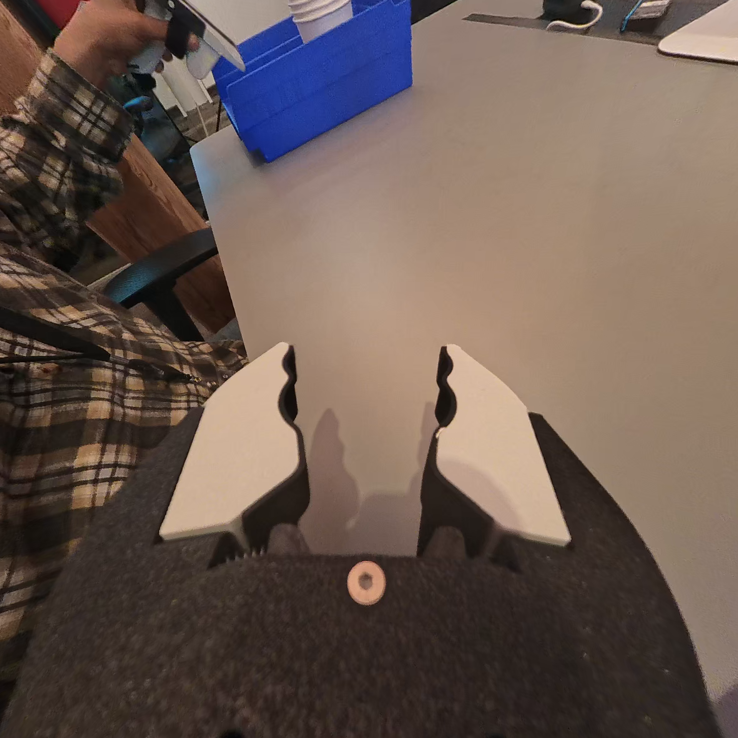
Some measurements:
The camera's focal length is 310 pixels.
Is the distance from the camera to the spot at (78, 266) smaller than the distance from the camera to the spot at (421, 307)? (Y/N)

N

Is it the spot at (644, 594) or the spot at (711, 282) that's closer to the camera?

Going with the spot at (644, 594).

Looking at this photo, what's the depth of the spot at (555, 380)?

Somewhere near 20 centimeters.

The spot at (138, 516) — depth?

I'd say 6 centimeters.

Looking at this photo, what's the depth of the spot at (50, 340)?

I'd estimate 24 centimeters.

Between the spot at (50, 340) and the spot at (78, 266), what's the distance?

The distance is about 284 centimeters.

Judging from the image, how far is the spot at (711, 282) from the spot at (555, 380)?

That's roughly 12 centimeters.

